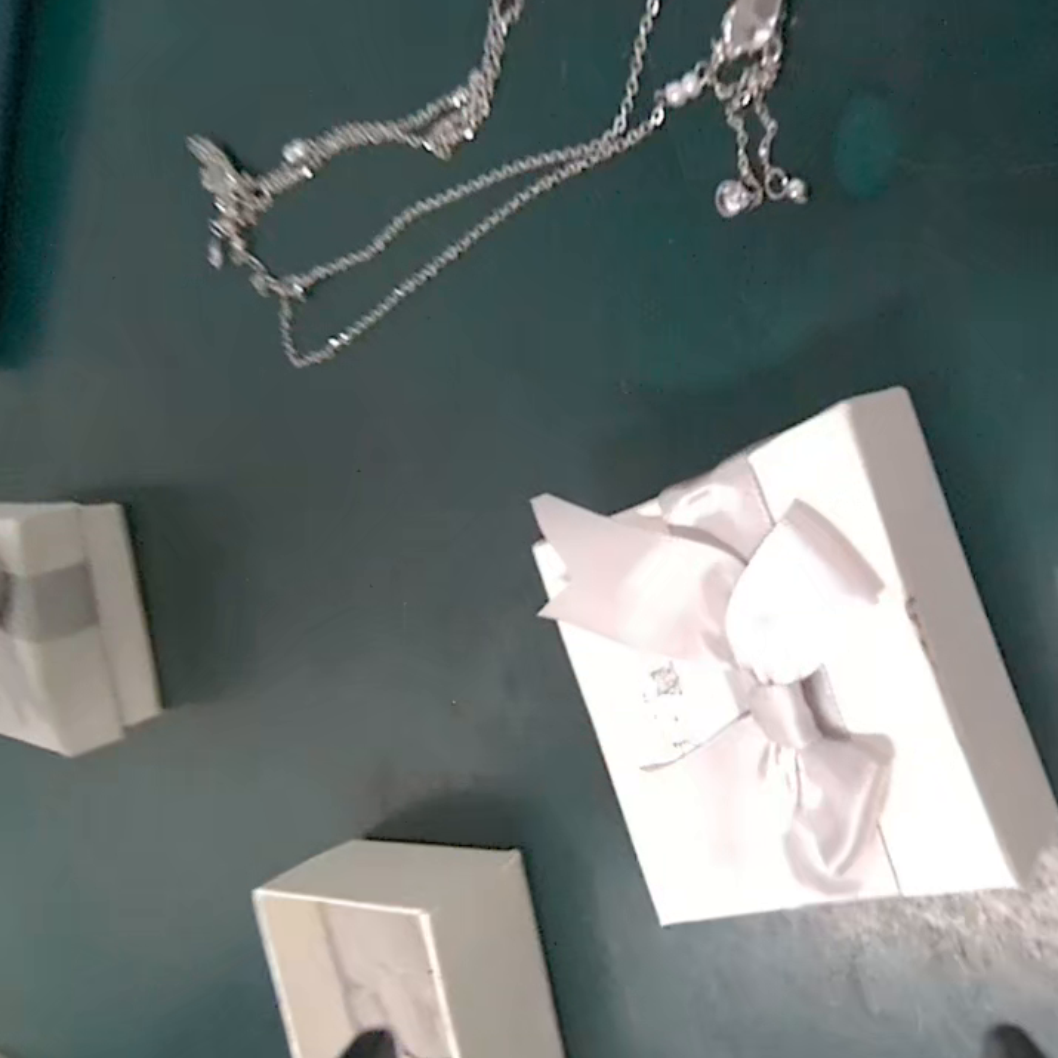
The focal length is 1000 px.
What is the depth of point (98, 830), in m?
0.40
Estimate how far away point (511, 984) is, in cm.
24.5
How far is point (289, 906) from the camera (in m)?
0.27
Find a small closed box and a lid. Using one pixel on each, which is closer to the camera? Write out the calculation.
Small closed box: at (49, 644), depth ≈ 31.8 cm
Lid: at (804, 674), depth ≈ 16.5 cm
Depths: 16.5 < 31.8
Closer: lid
